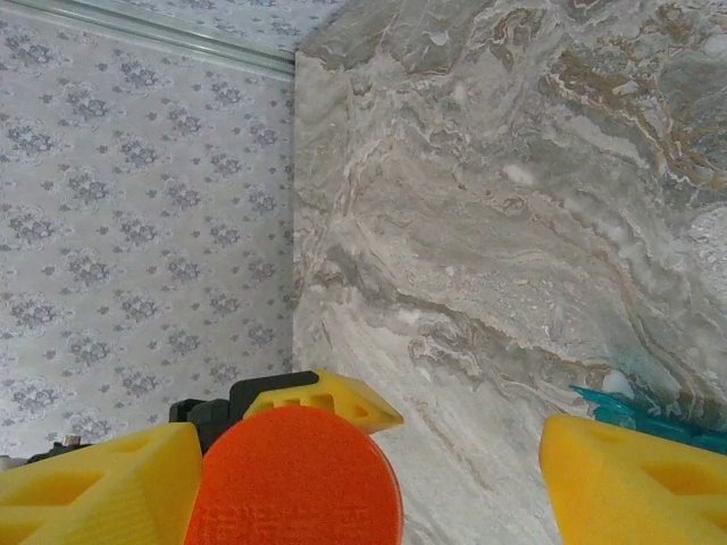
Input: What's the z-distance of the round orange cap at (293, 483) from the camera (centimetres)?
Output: 10.0 cm.
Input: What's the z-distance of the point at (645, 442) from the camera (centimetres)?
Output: 7.6 cm.
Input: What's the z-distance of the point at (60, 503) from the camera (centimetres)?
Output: 7.2 cm.
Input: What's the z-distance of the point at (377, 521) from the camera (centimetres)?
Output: 9.7 cm.
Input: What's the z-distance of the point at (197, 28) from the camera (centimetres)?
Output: 66.5 cm.
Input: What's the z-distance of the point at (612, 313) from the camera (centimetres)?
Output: 31.0 cm.
